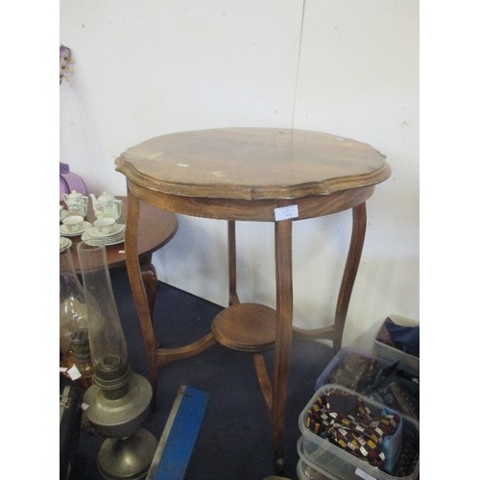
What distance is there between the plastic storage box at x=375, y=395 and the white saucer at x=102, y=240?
1.00 m
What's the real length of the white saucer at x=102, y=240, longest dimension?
0.14 m
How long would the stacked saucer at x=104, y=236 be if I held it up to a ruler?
0.14 m
